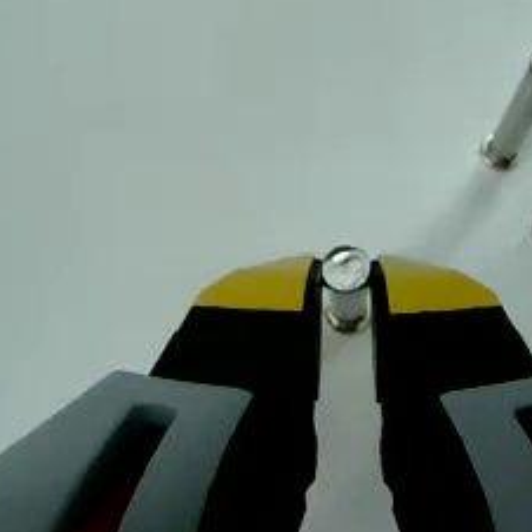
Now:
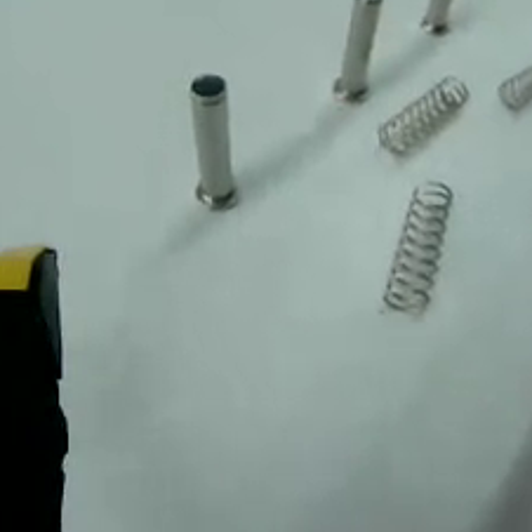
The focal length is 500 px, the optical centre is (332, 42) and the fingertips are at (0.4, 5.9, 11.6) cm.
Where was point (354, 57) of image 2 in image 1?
[513, 125]
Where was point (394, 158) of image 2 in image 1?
out of view
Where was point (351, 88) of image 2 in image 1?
[503, 154]
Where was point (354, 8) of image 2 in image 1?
[522, 81]
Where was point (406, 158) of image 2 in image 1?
out of view
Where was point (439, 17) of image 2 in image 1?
out of view
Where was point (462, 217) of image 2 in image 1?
out of view
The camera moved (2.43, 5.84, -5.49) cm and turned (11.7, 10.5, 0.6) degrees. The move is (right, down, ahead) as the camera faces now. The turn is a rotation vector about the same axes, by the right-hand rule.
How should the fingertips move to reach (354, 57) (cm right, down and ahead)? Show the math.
In image 1: (513, 125)
Lens distortion: large, but it has little effect on this depth
Without the rotation = (513, 125) rotated by (-11.7, -10.5, -0.6) degrees = (423, 227)
Parallax in y = 227 - 57 = 170 px
Pixels from centre = 227 - 42 = 185 px
Depth = (focal length * move down - pixels from centre * move ahead) / parallax = (500 * 5.84 - 185 * (-5.49)) / 170 = (2920 - (-1015.65)) / 170 = 3935.65 / 170 = 23.2 cm
Right of the camera = (x - centre x) * depth / focal length = (354 - 332) * 23.2 / 500 = 1.0 cm
Down from the camera = (y - centre y) * depth / focal length = (57 - 42) * 23.2 / 500 = 0.7 cm
From the fingertips = (right, down, depth) - fingertips = (1.0, 0.7, 23.2) - (0.4, 5.9, 11.6) = (0.6, -5.2, 11.6) cm
Between the fingers? no
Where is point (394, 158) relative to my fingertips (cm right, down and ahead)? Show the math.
In image 1: out of view, so can't triangulate
Depth by eye ≈ 21.0 cm
Right of the camera = (x - centre x) * depth / focal length = (394 - 332) * 21.0 / 500 = 2.6 cm
Down from the camera = (y - centre y) * depth / focal length = (158 - 42) * 21.0 / 500 = 4.9 cm
From the fingertips = (right, down, depth) - fingertips = (2.6, 4.9, 21.0) - (0.4, 5.9, 11.6) = (2.2, -1.0, 9.4) cm
Between the fingers? no
